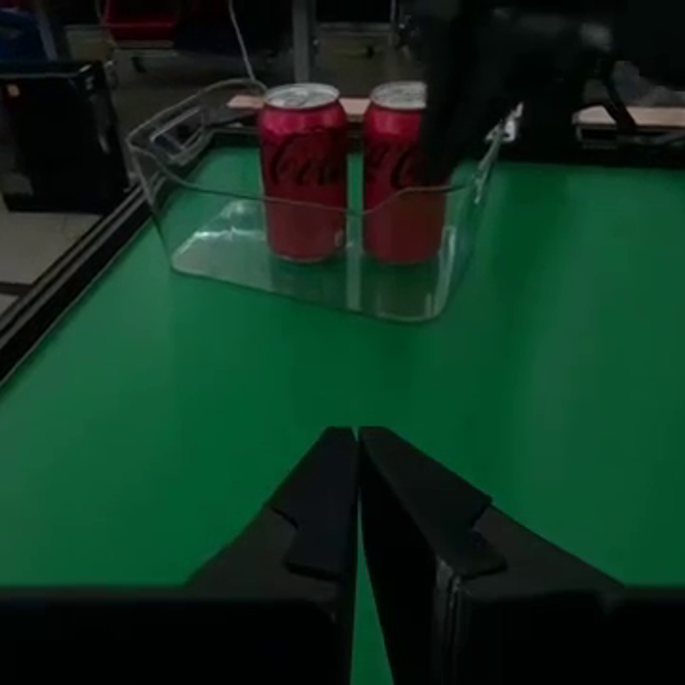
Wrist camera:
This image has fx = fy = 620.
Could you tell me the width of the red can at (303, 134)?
0.063 metres.
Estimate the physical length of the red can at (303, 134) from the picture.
0.133 metres.
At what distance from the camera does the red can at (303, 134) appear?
0.431 metres.
